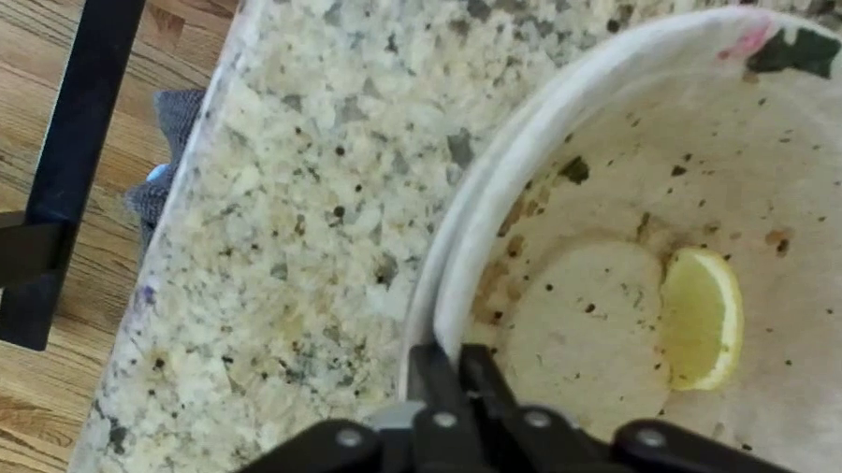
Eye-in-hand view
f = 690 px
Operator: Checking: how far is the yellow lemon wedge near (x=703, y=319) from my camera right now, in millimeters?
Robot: around 230 mm
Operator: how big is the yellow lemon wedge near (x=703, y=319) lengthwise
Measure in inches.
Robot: around 1.9 in
